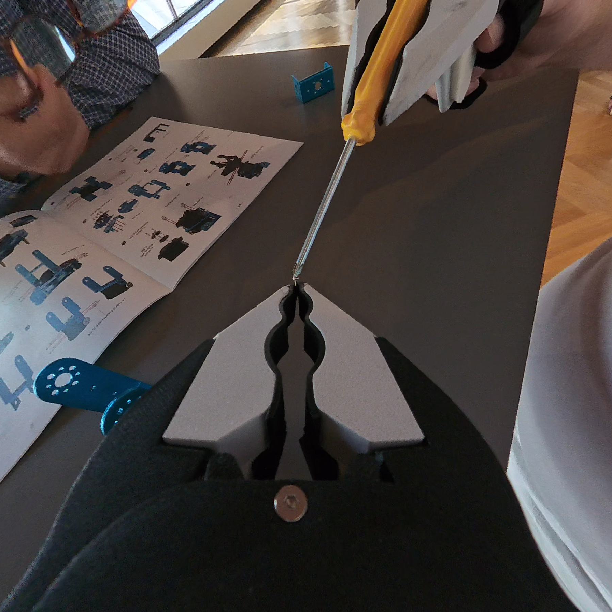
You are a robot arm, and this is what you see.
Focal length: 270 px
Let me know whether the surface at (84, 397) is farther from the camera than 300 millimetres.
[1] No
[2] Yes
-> [1]
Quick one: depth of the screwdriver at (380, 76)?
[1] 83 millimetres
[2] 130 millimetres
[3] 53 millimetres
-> [2]
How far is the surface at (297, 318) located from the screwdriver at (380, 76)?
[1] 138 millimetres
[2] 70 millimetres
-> [1]
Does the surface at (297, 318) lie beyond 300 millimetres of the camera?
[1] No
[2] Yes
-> [1]
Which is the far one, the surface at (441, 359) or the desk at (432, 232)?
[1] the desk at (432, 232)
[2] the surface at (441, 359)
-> [1]
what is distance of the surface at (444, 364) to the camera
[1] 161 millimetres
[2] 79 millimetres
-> [1]
